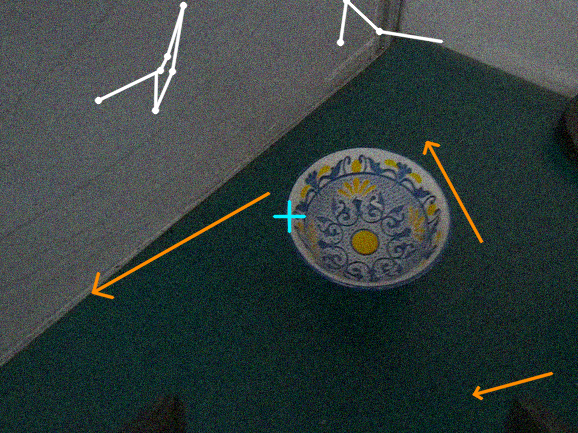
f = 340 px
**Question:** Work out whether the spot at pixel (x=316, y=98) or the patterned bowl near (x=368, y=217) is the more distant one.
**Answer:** The spot at pixel (x=316, y=98), it's more distant.

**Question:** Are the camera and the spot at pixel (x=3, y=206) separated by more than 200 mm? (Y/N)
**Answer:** Y

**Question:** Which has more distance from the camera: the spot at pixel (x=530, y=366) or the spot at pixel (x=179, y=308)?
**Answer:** It would be the spot at pixel (x=179, y=308).

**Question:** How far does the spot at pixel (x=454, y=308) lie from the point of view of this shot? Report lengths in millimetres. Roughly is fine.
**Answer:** Approximately 247 mm.

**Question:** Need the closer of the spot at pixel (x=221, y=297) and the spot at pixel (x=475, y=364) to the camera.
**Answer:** The spot at pixel (x=475, y=364), it seems.

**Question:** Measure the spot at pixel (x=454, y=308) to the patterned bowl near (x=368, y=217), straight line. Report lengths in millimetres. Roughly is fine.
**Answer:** Just about 99 mm.

